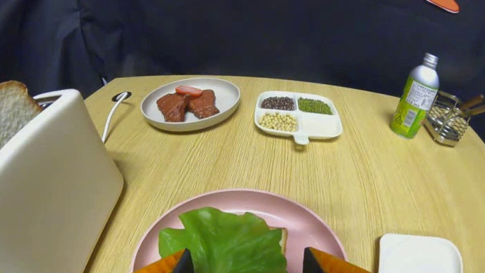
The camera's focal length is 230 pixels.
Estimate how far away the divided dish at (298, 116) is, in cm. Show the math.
True size: about 16.7 cm
Opposite edges: (253, 113), (341, 122)
Size in the image = sqrt((341 - 253)^2 + (122 - 113)^2) = 88 px
Distance = focal length * true size / size in the image = 230 * 16.7 / 88 = 43.6 cm
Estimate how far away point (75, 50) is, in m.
0.587
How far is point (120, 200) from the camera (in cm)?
26.8
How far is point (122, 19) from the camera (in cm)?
60.6
